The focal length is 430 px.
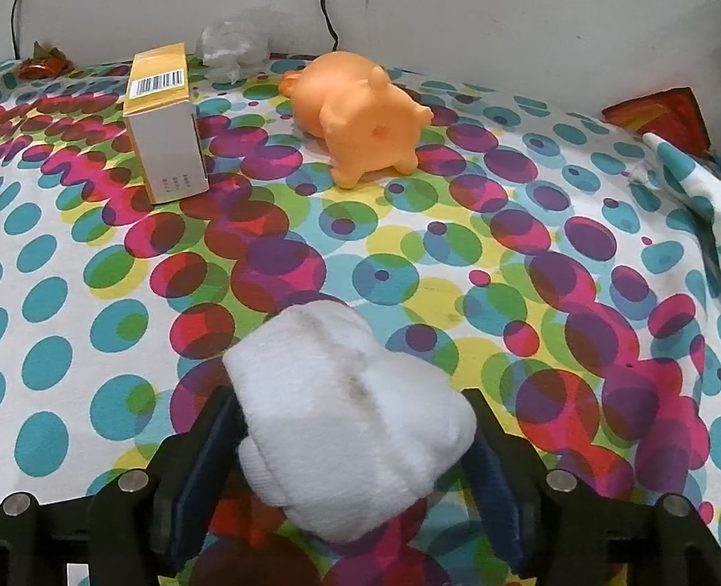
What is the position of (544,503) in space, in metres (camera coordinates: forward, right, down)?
(0.075, 0.039, 0.043)

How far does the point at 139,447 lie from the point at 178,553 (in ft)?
0.235

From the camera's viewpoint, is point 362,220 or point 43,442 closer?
point 43,442

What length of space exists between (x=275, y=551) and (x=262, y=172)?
0.172 metres

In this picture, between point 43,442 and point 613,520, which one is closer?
point 613,520

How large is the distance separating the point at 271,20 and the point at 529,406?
0.311 metres

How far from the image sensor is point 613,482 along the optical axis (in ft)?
0.394

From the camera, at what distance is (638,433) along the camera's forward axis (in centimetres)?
12.9

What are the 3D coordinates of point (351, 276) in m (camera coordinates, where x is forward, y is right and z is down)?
(0.170, -0.003, -0.007)

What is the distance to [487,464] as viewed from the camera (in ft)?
0.296

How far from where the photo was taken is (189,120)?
16.3 centimetres

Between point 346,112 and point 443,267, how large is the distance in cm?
7.9

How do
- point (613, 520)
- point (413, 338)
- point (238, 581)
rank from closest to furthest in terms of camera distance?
point (613, 520) < point (238, 581) < point (413, 338)

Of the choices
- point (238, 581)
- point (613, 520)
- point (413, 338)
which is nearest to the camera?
point (613, 520)

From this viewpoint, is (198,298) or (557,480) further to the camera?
(198,298)

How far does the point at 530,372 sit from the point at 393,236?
0.265ft

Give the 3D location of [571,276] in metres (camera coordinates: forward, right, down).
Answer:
(0.175, 0.095, -0.008)

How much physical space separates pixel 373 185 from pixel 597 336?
0.408 ft

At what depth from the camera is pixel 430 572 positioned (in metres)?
0.106

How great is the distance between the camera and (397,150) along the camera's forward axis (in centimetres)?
19.5

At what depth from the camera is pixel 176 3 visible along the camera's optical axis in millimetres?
255

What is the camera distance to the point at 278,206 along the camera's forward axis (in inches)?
7.62

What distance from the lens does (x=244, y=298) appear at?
0.531 ft
